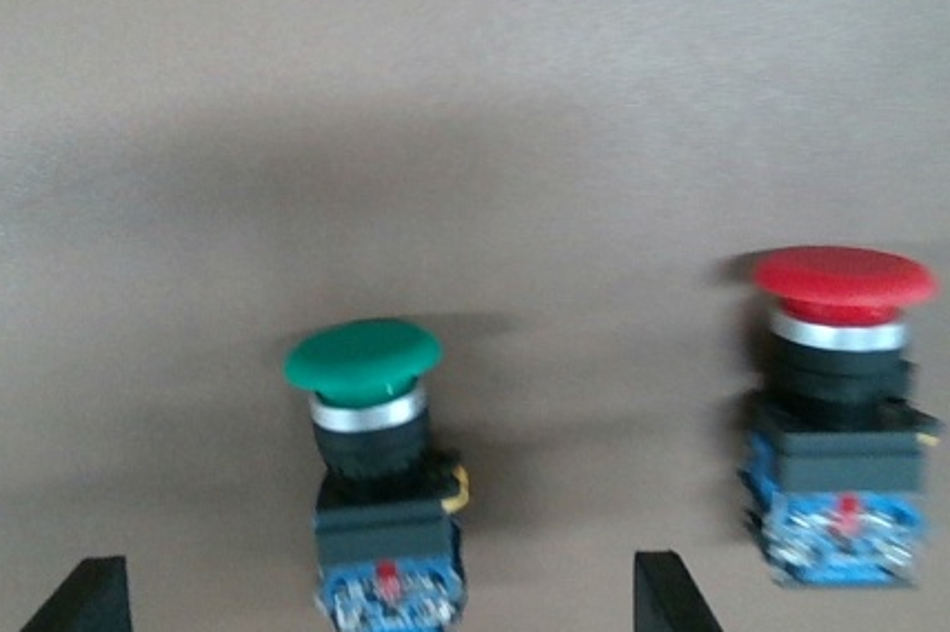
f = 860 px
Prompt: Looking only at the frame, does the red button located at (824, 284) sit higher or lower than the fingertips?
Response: higher

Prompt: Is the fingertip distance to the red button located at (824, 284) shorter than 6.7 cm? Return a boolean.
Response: false

